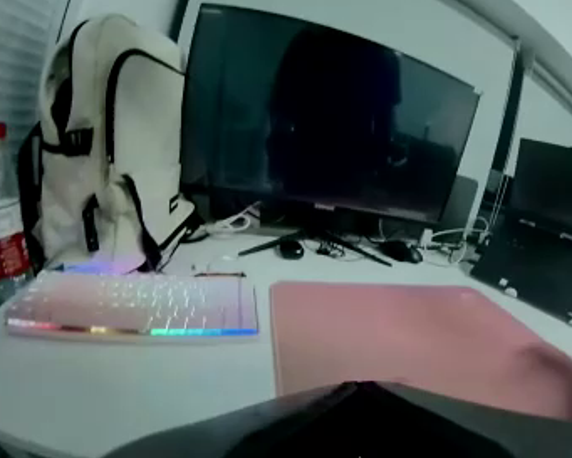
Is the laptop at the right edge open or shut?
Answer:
It is open.
Of the surface at <247, 270> and the surface at <356, 212>, is the latter farther from the camera? Return a boolean.
Answer:
true
Please compute the straight-line distance between the surface at <146, 197> and the monitor @ <327, 135>.
Answer:
about 13.2 inches
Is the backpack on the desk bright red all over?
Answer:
No, it is whitish with black straps.
What's the distance to the monitor @ <327, 135> from the camera position?
Answer:
about 19.3 inches
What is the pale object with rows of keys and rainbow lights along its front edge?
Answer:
Keyboard
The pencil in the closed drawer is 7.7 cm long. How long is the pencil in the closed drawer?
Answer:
7.7 cm
In terms of depth, which comes first from the camera: the surface at <388, 29> or the surface at <282, 264>?
Answer:
the surface at <282, 264>
